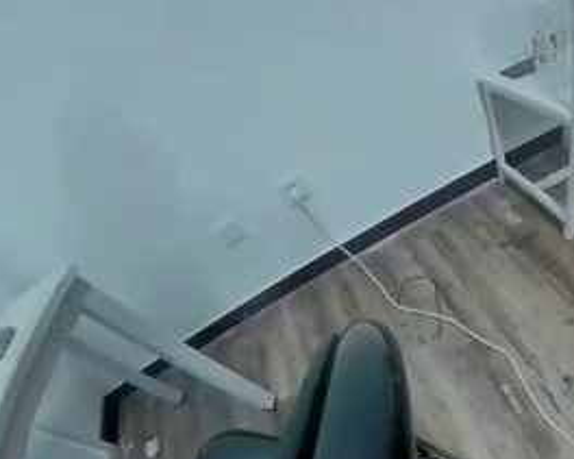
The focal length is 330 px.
The point at (35, 257) is how far from the camera? 102.8cm.
Is the point at (146, 105) set back farther from the camera than the point at (133, 403)? Yes or no? No.
I need to know which of the point at (157, 51) and the point at (559, 146) is farther from the camera. The point at (559, 146).
distance the point at (157, 51) and the point at (133, 403) 150.0cm.
What's the distance to the point at (255, 101) from the camera position? 92.8cm.
how far apart the point at (35, 257) and the point at (566, 320) 168.0cm.
Can you tell how far the point at (566, 320) is from the camera? 68.2cm.
